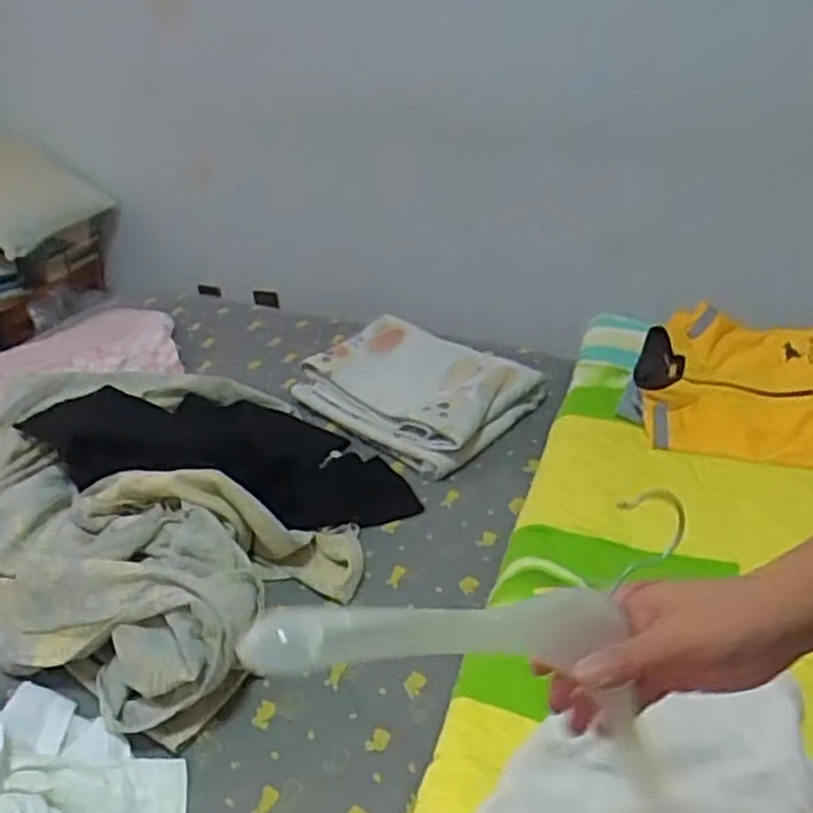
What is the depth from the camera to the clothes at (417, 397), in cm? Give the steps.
Edge pixels: (309, 357), (504, 433)
Actual span across the view ~ 37.9 cm
Span in the image = sqrt((504 - 309)**2 + (433 - 357)**2) = 209 px
Focal length ~ 750 px
Depth = focal length * actual span / span in the image = 750 * 37.9 / 209 = 136.0 cm
